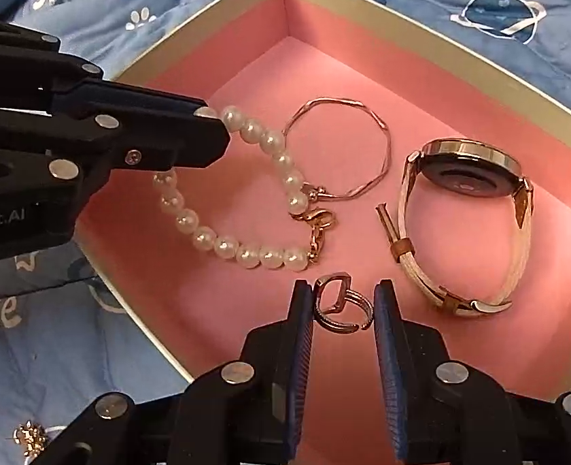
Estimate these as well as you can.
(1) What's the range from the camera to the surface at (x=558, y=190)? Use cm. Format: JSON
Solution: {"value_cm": 15.1}
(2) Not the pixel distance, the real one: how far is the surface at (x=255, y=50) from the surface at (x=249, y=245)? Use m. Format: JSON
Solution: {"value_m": 0.107}
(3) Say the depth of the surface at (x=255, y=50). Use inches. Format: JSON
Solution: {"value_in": 8.1}
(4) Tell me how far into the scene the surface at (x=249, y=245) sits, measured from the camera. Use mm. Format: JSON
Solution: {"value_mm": 170}
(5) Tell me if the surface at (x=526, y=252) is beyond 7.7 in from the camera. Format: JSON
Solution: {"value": false}
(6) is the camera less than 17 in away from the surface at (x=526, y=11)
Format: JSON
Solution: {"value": true}
